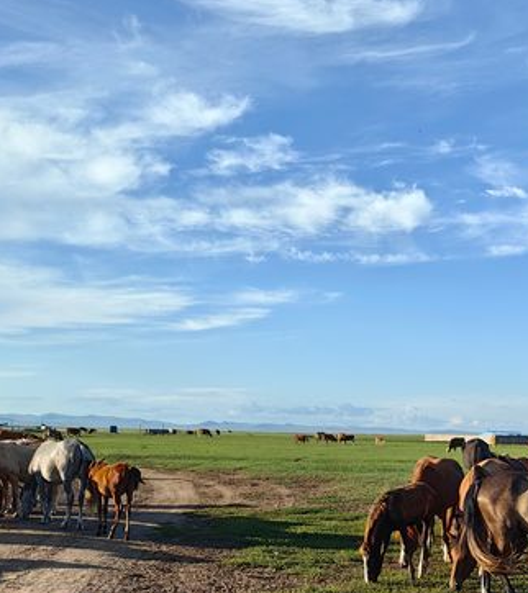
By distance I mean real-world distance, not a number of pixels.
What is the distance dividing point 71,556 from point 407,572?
6973 millimetres

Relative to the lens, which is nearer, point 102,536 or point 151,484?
point 102,536

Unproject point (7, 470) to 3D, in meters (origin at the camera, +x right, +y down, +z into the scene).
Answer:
(-7.61, 5.25, 23.76)

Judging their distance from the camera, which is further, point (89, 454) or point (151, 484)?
point (151, 484)

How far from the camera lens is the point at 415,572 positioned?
1560 centimetres

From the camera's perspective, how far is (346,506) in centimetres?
2728

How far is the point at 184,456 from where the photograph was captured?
6352 cm

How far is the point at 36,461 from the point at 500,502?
14.4 m

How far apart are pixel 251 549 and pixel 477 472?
22.6 ft

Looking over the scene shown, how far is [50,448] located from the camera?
22.5m

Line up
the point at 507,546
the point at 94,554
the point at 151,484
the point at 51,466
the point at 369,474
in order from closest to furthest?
the point at 507,546
the point at 94,554
the point at 51,466
the point at 151,484
the point at 369,474

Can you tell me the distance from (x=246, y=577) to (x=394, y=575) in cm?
285

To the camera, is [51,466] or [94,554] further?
[51,466]

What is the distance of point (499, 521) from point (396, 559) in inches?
198

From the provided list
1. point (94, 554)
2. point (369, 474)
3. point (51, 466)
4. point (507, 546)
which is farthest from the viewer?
point (369, 474)

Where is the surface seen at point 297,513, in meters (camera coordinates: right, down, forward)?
(1.08, 7.09, 25.54)

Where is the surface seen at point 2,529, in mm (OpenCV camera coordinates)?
(-6782, 6117, 20647)

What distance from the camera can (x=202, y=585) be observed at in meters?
14.0

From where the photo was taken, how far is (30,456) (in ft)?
79.6

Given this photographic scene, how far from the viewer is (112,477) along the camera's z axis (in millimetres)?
19987

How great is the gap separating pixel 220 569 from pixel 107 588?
117 inches

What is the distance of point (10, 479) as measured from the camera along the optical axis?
79.9 ft

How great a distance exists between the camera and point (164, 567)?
1572cm
